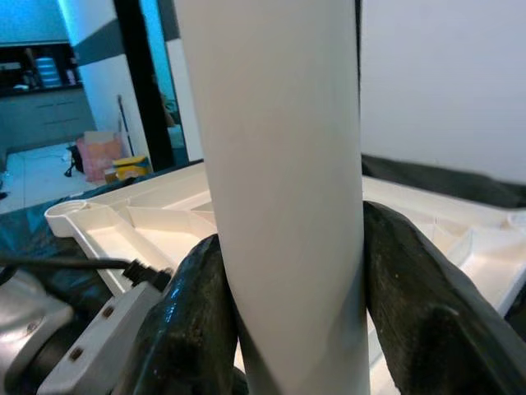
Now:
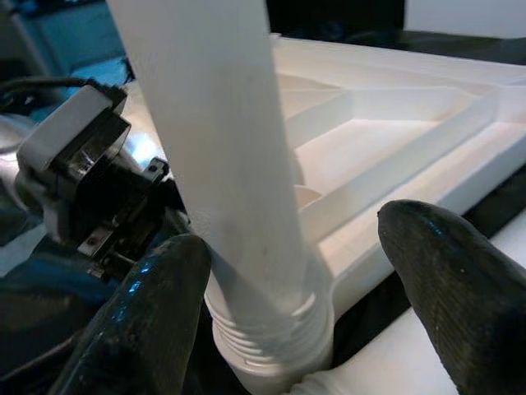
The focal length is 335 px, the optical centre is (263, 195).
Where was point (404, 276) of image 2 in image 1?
on the gripper
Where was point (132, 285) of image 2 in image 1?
on the gripper
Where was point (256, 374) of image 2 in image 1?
out of view
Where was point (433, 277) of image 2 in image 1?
on the gripper
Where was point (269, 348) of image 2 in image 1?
out of view
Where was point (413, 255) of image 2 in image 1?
on the gripper
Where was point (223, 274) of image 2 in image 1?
out of view
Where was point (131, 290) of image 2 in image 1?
on the gripper
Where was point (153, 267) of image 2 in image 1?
on the gripper
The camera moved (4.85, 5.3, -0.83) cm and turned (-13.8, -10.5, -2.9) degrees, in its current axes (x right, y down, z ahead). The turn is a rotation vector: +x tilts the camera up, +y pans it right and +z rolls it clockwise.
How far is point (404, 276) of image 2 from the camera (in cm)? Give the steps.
In image 1: it moves with the camera, so can't triangulate
Depth by eye ~ 8.6 cm
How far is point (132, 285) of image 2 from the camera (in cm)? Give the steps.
In image 1: it moves with the camera, so can't triangulate
Depth by eye ~ 6.8 cm
